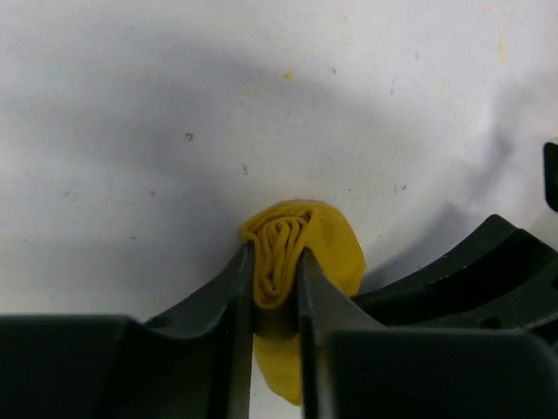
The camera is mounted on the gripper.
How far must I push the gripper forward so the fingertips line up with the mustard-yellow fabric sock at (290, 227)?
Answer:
0.9 centimetres in the pointing direction.
